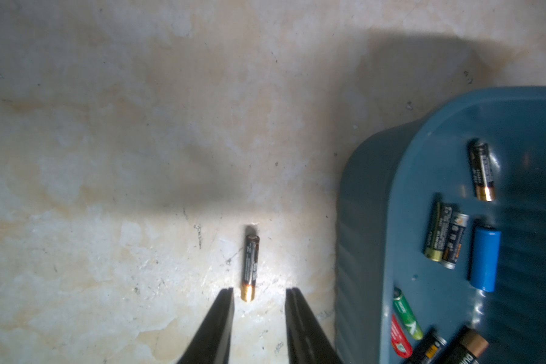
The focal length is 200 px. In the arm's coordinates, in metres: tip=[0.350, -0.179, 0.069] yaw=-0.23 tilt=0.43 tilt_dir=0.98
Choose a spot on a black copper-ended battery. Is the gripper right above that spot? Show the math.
Black copper-ended battery: pixel (252, 240)
Spot straight below the gripper: (254, 256)
Gap right in the image ≈ -0.001 m
Gap up in the image ≈ 0.010 m
Image right, in the arm's axes = (cos(yaw), sin(yaw)) = (cos(-0.23), sin(-0.23)) = (0.974, -0.228)
Image up, in the arm's axes = (-sin(yaw), cos(yaw)) = (0.228, 0.974)
Move = gap right × image right + gap up × image up = -0.001 × (0.974, -0.228) + 0.010 × (0.228, 0.974) = (0.001, 0.010) m
Target = tip + move = (0.350, -0.179) + (0.001, 0.010) = (0.351, -0.169) m
Distance to move = √(0.001² + 0.010²) = 0.010 m
Lined up (within 0.02 m)? 0.010 < 0.02, so yes
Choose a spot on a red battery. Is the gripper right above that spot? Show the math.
Red battery: pixel (400, 343)
Spot straight below the gripper: (254, 256)
Gap right in the image ≈ 0.112 m
Gap up in the image ≈ -0.071 m
Image right, in the arm's axes = (cos(yaw), sin(yaw)) = (cos(-0.23), sin(-0.23)) = (0.974, -0.228)
Image up, in the arm's axes = (-sin(yaw), cos(yaw)) = (0.228, 0.974)
Move = gap right × image right + gap up × image up = 0.112 × (0.974, -0.228) + (-0.071) × (0.228, 0.974) = (0.093, -0.095) m
Target = tip + move = (0.350, -0.179) + (0.093, -0.095) = (0.443, -0.274) m
Distance to move = √(0.093² + (-0.095)²) = 0.133 m
Lined up (within 0.02 m)? 0.133 ≥ 0.02, so no
